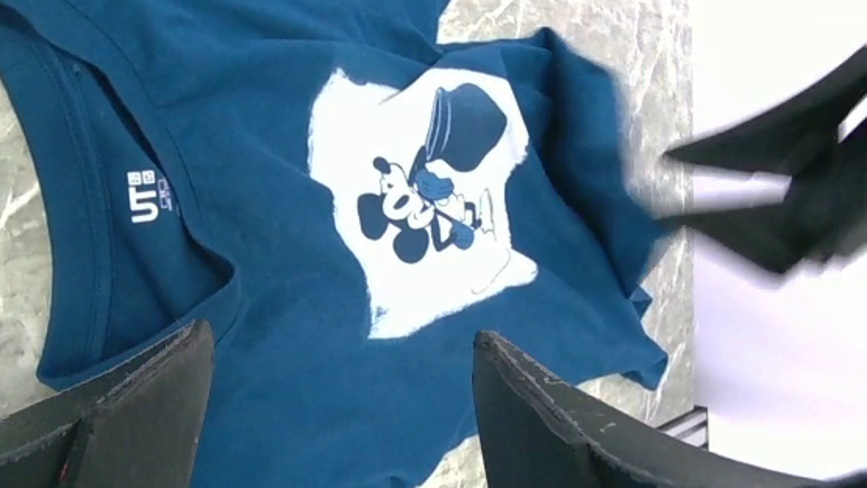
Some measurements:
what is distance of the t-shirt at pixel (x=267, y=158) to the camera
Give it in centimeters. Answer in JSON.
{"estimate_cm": 31.7}
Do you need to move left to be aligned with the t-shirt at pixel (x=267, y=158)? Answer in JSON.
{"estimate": true}
